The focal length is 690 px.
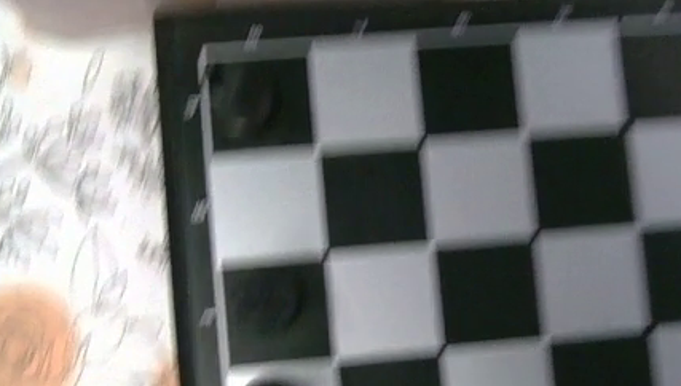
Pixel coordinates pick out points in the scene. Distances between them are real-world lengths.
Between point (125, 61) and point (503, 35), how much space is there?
0.12 m

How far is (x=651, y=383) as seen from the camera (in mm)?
192

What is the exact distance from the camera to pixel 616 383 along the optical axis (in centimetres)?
19.3

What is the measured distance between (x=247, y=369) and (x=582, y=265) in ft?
0.34

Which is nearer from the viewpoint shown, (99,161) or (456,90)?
(456,90)

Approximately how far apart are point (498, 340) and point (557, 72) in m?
0.09

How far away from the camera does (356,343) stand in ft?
0.66

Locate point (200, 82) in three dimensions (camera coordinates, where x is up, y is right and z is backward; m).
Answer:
(0.032, -0.041, -0.218)

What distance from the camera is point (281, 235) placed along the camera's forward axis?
0.683 ft

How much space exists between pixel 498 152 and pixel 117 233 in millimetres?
123

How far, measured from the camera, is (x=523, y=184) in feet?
0.67

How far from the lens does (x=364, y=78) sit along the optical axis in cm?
21.5

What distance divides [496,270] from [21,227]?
0.15 metres

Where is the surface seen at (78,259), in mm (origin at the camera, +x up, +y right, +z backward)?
(-22, -82, -229)

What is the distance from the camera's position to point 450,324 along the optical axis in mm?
200

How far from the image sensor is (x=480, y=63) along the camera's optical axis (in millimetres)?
213

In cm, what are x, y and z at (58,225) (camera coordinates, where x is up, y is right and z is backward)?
(-1.1, -8.8, -23.1)

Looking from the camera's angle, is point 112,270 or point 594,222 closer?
point 594,222

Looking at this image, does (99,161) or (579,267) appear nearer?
(579,267)

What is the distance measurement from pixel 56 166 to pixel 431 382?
137 mm

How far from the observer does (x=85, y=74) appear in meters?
0.24
